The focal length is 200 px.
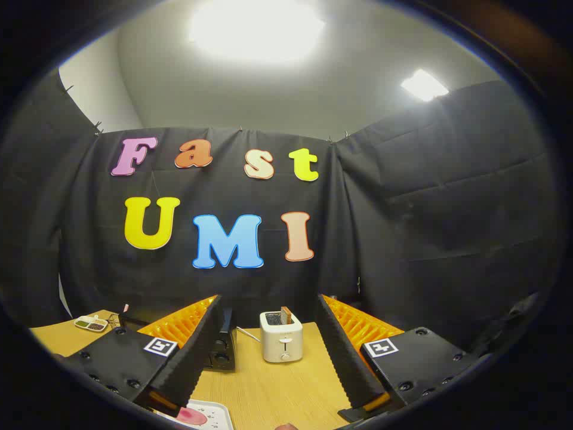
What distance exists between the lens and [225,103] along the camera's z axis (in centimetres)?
183.3

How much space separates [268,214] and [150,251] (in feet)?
2.129

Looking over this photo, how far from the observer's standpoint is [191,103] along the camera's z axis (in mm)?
1790

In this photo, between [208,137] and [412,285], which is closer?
[412,285]

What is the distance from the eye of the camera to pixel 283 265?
3.149 ft

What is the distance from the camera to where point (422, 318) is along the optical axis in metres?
0.550

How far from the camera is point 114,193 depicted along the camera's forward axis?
0.775 meters

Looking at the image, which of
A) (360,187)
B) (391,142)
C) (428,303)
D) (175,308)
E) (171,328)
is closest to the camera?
(171,328)

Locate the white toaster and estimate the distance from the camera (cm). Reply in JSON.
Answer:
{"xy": [282, 337], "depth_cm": 44.2}

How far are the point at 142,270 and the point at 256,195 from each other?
29.55 inches

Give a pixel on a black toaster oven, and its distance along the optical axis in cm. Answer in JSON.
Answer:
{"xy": [221, 349], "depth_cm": 34.8}

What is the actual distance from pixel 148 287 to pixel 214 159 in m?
0.876

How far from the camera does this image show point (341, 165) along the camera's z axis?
126.6 centimetres

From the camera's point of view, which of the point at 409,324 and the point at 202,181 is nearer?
the point at 409,324

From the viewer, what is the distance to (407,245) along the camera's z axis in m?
0.747

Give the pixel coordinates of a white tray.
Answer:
[214,413]

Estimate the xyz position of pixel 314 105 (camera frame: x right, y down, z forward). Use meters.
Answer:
(0.335, -1.412, 1.862)

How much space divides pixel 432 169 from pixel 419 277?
0.537m

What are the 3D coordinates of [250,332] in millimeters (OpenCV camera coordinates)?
(-147, 574, 680)

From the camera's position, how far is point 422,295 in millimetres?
601
